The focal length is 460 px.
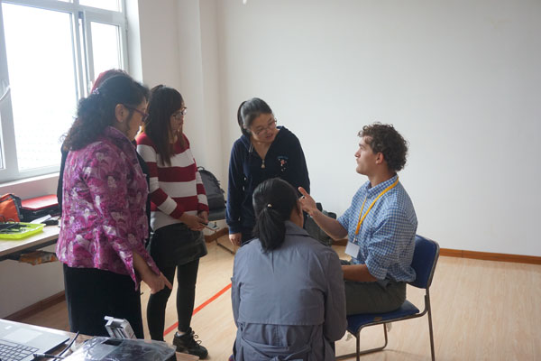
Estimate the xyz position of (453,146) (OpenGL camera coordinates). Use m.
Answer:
(1.57, 0.29, -3.92)

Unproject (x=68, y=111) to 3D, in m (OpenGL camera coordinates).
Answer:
(-1.55, 0.53, -3.51)

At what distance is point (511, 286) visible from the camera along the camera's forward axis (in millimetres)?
3395

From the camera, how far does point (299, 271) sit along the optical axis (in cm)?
140

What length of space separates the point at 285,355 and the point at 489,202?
3.09 m

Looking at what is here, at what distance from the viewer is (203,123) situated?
14.4ft

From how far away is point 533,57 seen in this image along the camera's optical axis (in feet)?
11.8

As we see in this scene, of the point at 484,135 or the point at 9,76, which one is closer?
the point at 9,76

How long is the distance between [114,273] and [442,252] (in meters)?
3.25

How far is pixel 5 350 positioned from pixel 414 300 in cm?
263

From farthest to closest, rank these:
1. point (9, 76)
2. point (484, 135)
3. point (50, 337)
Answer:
point (484, 135), point (9, 76), point (50, 337)

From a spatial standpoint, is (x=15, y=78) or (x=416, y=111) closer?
(x=15, y=78)

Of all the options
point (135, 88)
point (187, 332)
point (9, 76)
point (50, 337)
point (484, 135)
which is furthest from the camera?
point (484, 135)

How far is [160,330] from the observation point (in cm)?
219

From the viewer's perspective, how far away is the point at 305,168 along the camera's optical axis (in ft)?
7.67

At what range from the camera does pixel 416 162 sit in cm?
406

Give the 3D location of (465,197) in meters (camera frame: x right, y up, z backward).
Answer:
(1.69, -0.14, -3.95)

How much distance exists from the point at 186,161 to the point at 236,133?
8.21 ft

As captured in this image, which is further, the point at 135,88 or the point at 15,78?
the point at 15,78

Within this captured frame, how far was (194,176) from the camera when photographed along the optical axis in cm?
226

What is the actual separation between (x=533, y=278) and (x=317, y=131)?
2158mm

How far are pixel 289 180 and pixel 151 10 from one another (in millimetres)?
2479

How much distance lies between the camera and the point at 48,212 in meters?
2.87
